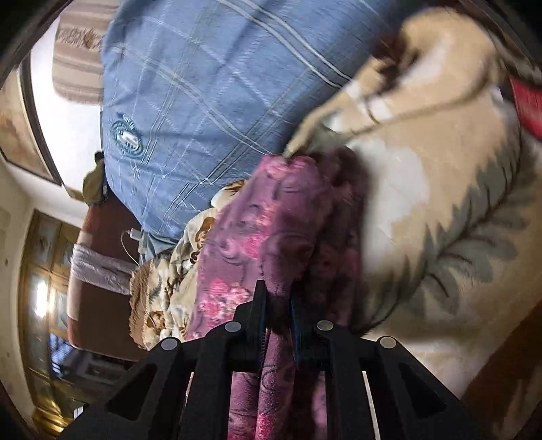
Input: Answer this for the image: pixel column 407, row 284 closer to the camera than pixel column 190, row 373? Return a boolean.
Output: false
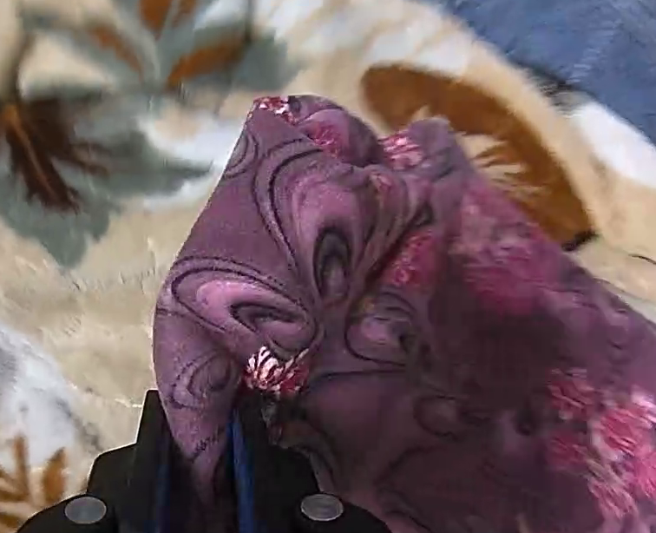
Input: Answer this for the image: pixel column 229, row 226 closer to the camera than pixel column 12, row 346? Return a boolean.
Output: true
